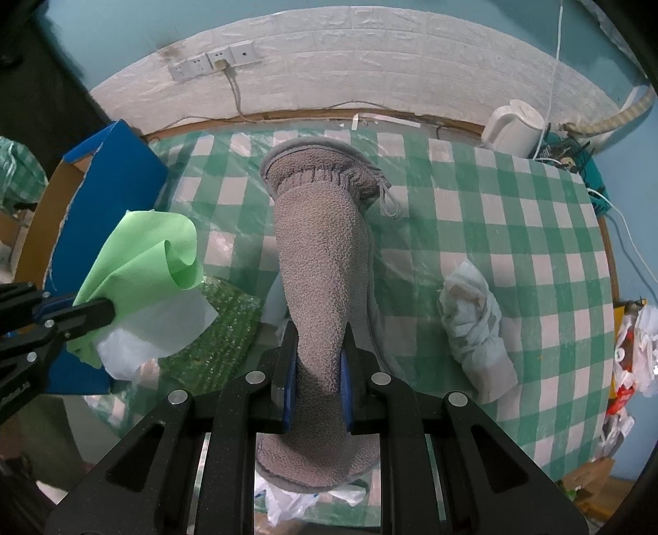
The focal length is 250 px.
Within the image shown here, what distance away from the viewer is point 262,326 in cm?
21.9

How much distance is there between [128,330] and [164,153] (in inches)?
11.53

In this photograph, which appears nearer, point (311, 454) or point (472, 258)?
point (311, 454)

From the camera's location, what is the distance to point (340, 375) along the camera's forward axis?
0.289ft

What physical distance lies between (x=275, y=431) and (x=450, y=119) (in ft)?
3.05

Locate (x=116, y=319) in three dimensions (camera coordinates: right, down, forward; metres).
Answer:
(-0.127, 0.033, 0.120)

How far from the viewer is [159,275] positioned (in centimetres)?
11.7

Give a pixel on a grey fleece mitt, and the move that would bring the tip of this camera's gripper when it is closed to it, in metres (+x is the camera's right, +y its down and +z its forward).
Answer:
(321,247), offset (0.000, -0.045, -0.018)

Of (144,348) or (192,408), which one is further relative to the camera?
(144,348)

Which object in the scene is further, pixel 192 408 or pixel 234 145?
pixel 234 145

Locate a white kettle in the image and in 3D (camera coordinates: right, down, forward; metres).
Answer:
(514,124), at (0.508, -0.368, 0.430)

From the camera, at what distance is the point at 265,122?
805 millimetres

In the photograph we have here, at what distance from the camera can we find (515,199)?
22.3cm

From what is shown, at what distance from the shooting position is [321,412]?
91 millimetres

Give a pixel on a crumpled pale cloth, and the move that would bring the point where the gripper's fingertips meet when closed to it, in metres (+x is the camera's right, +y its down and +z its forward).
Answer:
(473,321), offset (0.117, 0.005, 0.035)

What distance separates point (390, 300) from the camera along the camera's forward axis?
0.22 meters

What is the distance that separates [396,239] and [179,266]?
18.8 cm

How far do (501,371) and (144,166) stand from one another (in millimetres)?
428

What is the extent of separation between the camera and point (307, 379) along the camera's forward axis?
3.62 inches

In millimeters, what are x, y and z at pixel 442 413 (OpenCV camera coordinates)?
(38, 45, 62)
